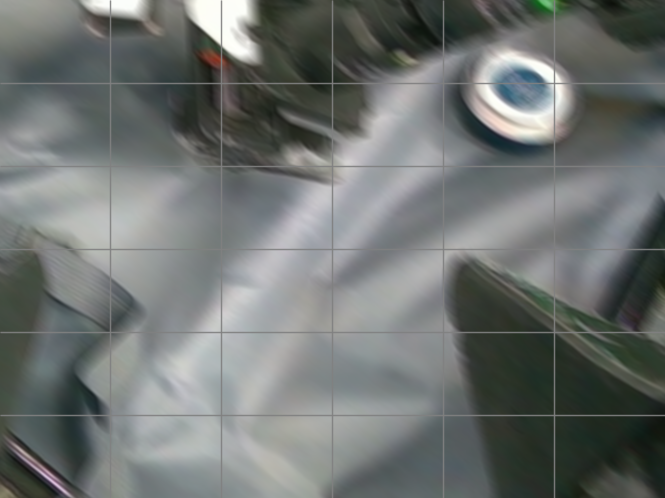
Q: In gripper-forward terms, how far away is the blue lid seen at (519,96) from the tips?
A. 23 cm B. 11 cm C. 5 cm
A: A.
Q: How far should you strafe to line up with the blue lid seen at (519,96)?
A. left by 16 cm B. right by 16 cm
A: B.
